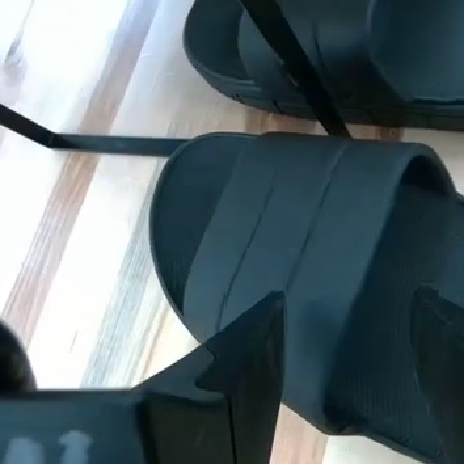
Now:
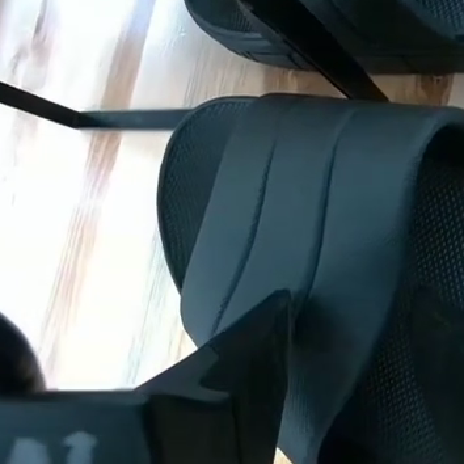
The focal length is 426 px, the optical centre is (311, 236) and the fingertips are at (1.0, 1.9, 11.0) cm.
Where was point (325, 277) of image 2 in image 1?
[316, 279]
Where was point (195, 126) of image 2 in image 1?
[192, 151]
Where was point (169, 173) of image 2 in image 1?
[164, 189]
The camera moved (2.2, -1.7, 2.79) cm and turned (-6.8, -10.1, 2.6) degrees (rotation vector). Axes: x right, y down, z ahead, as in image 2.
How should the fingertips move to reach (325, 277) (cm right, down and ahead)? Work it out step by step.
Match in image 1: (316, 279)
Lens distortion: small
Corrected for the turn = (316, 279) rotated by (6.8, 10.1, -2.6) degrees = (393, 226)
Parallax in x = 393 - 325 = 68 px
Pixels from centre = 393 - 311 = 82 px
Depth = (focal length · move right - pixels from centre · move ahead) / parallax = (426 · 2.2 - 82 · 2.79) / 68 = (937.2 - 228.78) / 68 = 708.42 / 68 = 10.4 cm
Right of the camera = (x - centre x) · depth / focal length = (325 - 311) · 10.4 / 426 = 0.3 cm
Down from the camera = (y - centre y) · depth / focal length = (277 - 236) · 10.4 / 426 = 1.0 cm
Offset = (right, down, depth) - fingertips = (0.3, 1.0, 10.4) - (1.0, 1.9, 11.0) = (-0.7, -0.9, -0.6) cm
Would the fingertips close on that exact spot? maybe
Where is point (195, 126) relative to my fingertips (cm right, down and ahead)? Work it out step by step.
Match in image 1: (192, 151)
Lens distortion: small
Corrected for the turn = (192, 151) rotated by (6.8, 10.1, -2.6) degrees = (263, 105)
Parallax in x = 263 - 195 = 68 px
Pixels from centre = 263 - 311 = -48 px
Depth = (focal length · move right - pixels from centre · move ahead) / parallax = (426 · 2.2 - (-48) · 2.79) / 68 = (937.2 - (-133.92)) / 68 = 1071.12 / 68 = 15.8 cm
Right of the camera = (x - centre x) · depth / focal length = (195 - 311) · 15.8 / 426 = -4.3 cm
Down from the camera = (y - centre y) · depth / focal length = (126 - 236) · 15.8 / 426 = -4.1 cm
Offset = (right, down, depth) - fingertips = (-4.3, -4.1, 15.8) - (1.0, 1.9, 11.0) = (-5.3, -6.0, 4.8) cm
Would the fingertips close on that exact spot? no
